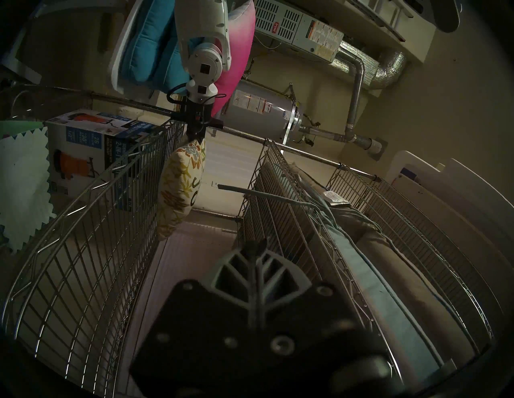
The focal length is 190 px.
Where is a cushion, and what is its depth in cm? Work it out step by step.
Pixel: (178, 191)
Opposite edges: (159, 185), (197, 193)
Size in the image = sqrt((197 - 159)^2 + (193 - 185)^2) = 39 px
Actual size: about 10.5 cm
Depth = focal length * actual size / size in the image = 190 * 10.5 / 39 = 51.2 cm
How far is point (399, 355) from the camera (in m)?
0.173
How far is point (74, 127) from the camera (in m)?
0.447
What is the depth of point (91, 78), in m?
1.177
